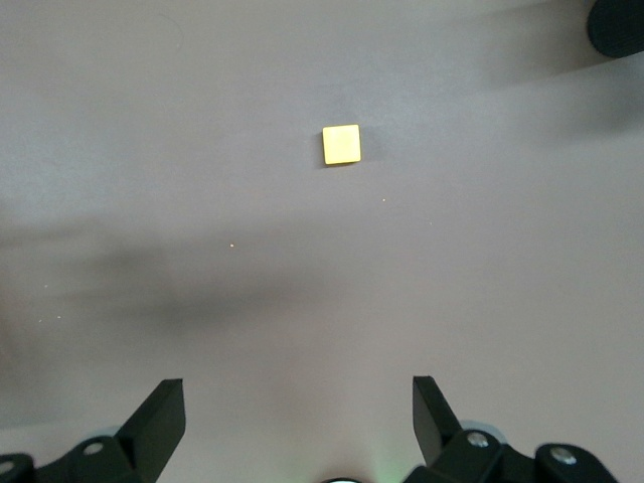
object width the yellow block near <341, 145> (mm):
51
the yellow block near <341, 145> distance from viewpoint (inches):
20.9
